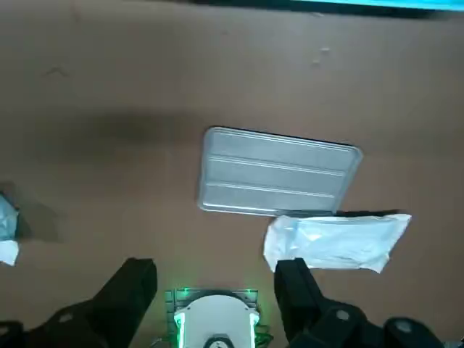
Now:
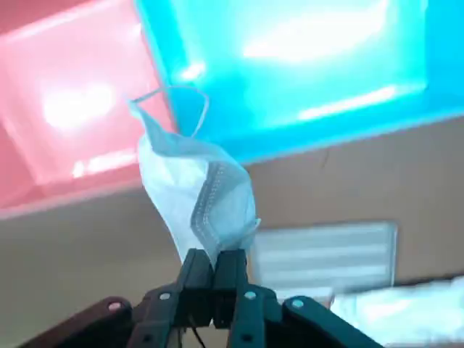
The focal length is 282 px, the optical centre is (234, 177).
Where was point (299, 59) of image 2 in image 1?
out of view
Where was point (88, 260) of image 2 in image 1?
out of view
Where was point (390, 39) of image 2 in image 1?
out of view
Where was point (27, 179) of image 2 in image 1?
out of view
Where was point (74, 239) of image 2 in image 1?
out of view
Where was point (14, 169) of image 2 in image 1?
out of view
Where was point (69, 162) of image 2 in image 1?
out of view
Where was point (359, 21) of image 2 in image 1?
out of view
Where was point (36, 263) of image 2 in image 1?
out of view
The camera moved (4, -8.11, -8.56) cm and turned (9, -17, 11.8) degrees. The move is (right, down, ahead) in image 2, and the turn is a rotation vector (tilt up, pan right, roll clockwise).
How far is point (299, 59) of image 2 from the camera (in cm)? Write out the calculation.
Same point in image 1: out of view, so can't triangulate
Depth by eye: about 35.0 cm
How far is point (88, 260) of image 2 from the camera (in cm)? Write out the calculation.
Same point in image 1: out of view, so can't triangulate
Depth by eye: about 53.7 cm
